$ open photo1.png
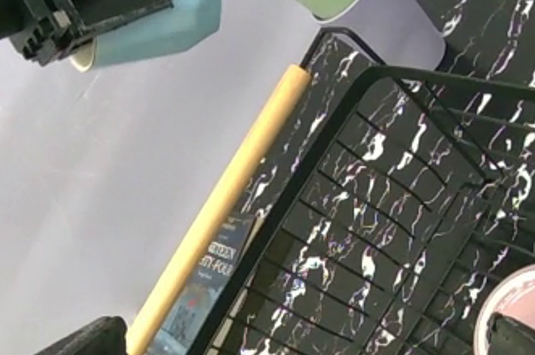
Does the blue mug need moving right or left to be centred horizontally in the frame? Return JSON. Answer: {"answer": "right"}
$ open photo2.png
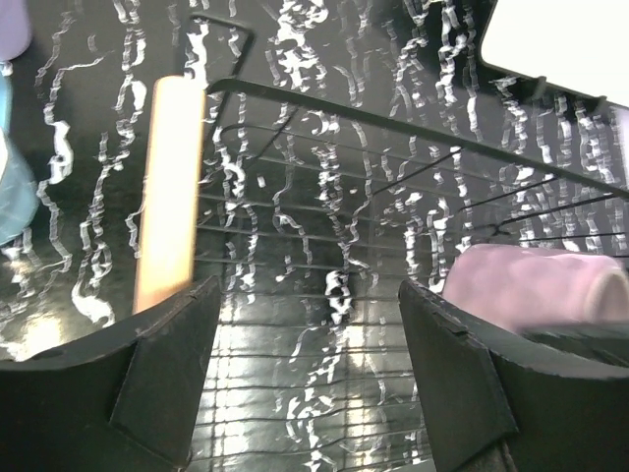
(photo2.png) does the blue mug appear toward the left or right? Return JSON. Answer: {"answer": "left"}
